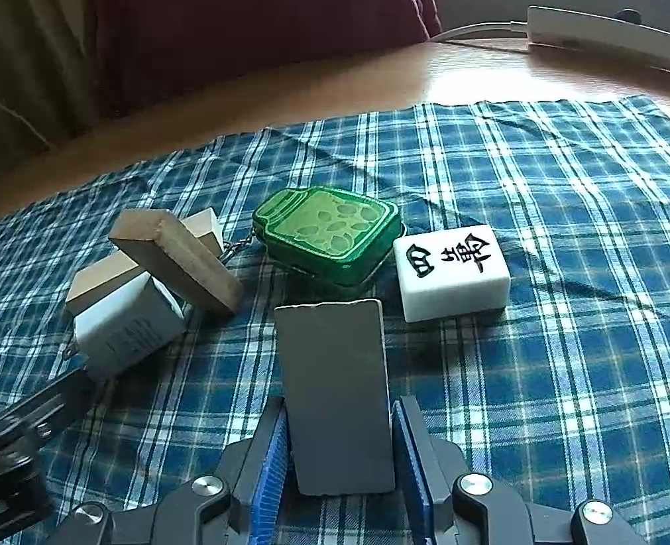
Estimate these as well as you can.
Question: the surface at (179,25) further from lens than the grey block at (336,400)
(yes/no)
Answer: Yes.

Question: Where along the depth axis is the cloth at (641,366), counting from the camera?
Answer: Around 4.4 inches.

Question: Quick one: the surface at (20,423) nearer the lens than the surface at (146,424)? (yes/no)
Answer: Yes.

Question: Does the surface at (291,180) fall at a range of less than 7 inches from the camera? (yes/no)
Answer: No.

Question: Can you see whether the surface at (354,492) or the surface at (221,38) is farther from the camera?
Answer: The surface at (221,38).

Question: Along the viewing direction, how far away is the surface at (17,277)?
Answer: Around 10.0 inches.

